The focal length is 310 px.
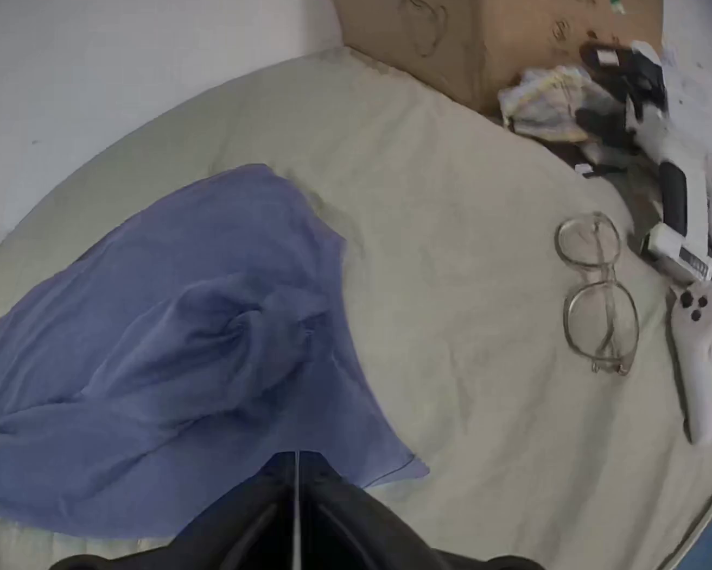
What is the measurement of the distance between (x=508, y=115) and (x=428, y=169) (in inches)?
6.23

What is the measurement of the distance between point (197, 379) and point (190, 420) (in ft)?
0.10

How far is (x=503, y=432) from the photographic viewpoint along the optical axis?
0.16 m

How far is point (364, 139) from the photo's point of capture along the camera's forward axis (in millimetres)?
354

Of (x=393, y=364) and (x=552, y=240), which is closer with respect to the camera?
(x=393, y=364)

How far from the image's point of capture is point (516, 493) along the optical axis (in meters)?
0.14

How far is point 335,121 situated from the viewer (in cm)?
39.5

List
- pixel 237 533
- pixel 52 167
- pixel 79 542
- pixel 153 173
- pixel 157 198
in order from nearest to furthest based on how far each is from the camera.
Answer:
1. pixel 237 533
2. pixel 79 542
3. pixel 157 198
4. pixel 153 173
5. pixel 52 167

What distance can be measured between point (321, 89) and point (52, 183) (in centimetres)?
89.2

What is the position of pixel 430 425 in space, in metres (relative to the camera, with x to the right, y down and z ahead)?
(0.046, 0.080, 0.167)

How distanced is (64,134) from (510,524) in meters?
1.17

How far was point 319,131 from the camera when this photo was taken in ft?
1.25

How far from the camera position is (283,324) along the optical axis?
0.21 meters

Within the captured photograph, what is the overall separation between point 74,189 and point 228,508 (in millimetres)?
875

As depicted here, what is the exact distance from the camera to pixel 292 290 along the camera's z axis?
0.23 m

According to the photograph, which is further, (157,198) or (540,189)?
(157,198)

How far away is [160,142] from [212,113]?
0.12m

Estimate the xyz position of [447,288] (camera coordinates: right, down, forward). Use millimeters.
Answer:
(67, 2, 220)

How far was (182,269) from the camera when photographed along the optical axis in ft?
0.86

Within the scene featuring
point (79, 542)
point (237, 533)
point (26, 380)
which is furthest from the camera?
point (26, 380)

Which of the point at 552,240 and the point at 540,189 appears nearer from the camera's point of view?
the point at 552,240

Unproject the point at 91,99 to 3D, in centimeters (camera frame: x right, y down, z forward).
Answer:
(-67.7, -55.7, 53.4)

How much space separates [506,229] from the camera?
0.812ft
